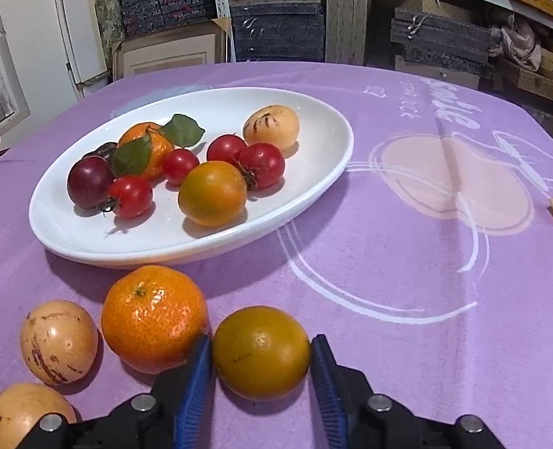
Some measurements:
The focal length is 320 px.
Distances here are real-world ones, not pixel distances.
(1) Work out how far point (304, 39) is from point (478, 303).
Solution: The straight-line distance between point (304, 39) and point (478, 303) is 130.1 centimeters.
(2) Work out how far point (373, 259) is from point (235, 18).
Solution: The straight-line distance between point (373, 259) and point (235, 18) is 137.5 centimeters.
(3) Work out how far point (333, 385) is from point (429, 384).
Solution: The straight-line distance between point (333, 385) and point (429, 384) is 6.7 centimeters.
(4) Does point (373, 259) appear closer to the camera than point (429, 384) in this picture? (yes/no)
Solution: no
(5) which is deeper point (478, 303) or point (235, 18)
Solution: Of point (478, 303) and point (235, 18), the one farther from the camera is point (235, 18).
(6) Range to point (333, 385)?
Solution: Looking through the camera, point (333, 385) is about 8.2 centimeters away.
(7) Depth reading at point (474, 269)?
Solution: The camera sees point (474, 269) at a depth of 16.4 centimeters.
